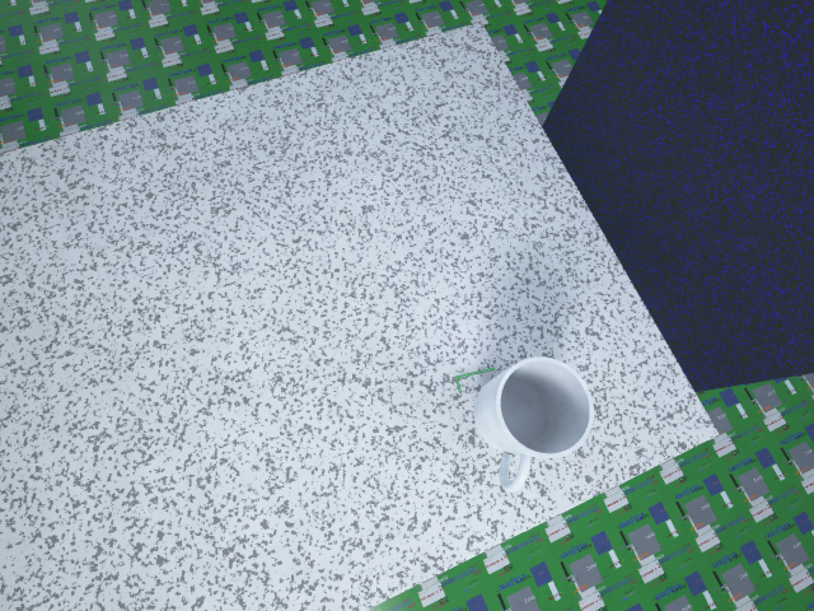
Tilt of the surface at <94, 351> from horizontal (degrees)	0
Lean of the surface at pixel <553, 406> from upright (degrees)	2
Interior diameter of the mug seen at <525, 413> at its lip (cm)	8.5
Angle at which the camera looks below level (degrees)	73
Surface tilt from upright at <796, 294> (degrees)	0
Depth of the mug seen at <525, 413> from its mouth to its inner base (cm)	11.1
